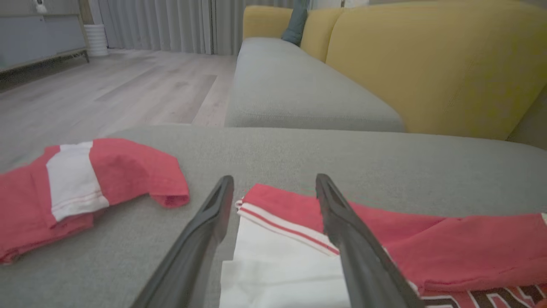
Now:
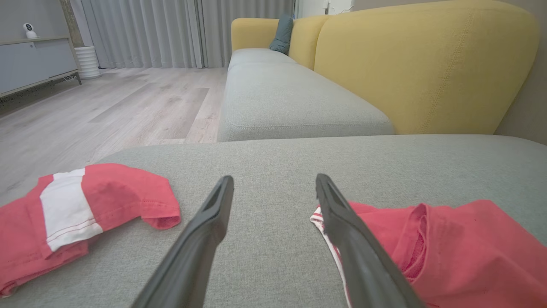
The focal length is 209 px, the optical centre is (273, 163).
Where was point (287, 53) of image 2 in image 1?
[299, 44]
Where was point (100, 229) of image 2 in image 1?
[106, 202]
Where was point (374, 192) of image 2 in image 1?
[387, 187]
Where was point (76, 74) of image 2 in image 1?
[84, 52]
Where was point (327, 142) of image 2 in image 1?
[339, 135]
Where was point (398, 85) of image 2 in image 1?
[413, 83]
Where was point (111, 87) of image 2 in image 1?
[118, 68]
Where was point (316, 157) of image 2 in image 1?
[328, 148]
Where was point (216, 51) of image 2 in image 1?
[226, 38]
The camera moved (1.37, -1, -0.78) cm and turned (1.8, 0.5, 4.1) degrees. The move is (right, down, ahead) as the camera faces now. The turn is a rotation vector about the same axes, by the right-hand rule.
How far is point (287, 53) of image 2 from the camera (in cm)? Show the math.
Same point in image 1: (299, 44)
Lens distortion: small
With the camera's turn undone = (299, 44) rotated by (-1.8, -0.5, -4.1) degrees = (289, 51)
Disparity in x = 289 − 287 = 2 px, too small to triangulate
Depth by eye ≈ 222.8 cm
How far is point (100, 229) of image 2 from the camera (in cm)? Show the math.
Same point in image 1: (106, 202)
Lens distortion: too large to triangulate
Depth by eye ≈ 20.6 cm
